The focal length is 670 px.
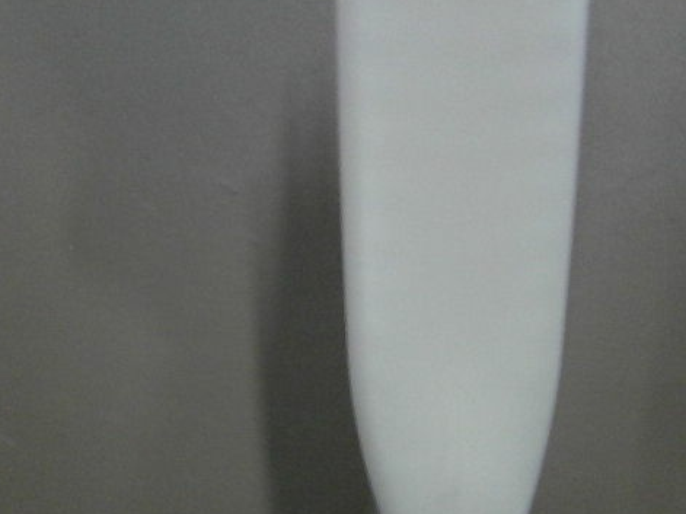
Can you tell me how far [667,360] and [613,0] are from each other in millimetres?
133

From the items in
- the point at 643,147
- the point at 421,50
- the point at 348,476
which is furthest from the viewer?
the point at 348,476

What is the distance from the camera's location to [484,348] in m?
0.107

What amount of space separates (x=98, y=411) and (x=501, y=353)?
0.684ft

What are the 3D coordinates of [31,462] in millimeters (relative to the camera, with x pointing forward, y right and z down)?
(276, -124, 82)

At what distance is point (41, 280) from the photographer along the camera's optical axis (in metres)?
0.268

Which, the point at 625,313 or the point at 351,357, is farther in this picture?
the point at 625,313

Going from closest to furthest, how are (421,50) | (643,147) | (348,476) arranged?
1. (421,50)
2. (643,147)
3. (348,476)

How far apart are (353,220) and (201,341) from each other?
16.8 centimetres

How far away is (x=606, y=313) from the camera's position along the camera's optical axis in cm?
24.7

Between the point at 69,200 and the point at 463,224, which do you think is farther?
the point at 69,200

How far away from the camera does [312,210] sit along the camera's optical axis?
25.4cm

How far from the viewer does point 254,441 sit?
26.6 cm

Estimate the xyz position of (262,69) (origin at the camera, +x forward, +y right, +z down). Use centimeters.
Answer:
(25.1, -2.9, -6.9)

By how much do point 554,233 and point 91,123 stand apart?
20.1 centimetres

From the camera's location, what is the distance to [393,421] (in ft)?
0.362

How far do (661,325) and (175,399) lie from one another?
0.189 metres

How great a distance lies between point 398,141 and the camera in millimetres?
106

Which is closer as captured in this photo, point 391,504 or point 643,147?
point 391,504

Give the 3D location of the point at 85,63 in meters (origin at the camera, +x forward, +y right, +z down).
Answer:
(0.258, -0.095, -0.072)

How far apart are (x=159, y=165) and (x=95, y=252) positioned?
1.66 inches

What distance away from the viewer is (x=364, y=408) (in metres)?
0.114

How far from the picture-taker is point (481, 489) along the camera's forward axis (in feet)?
0.359
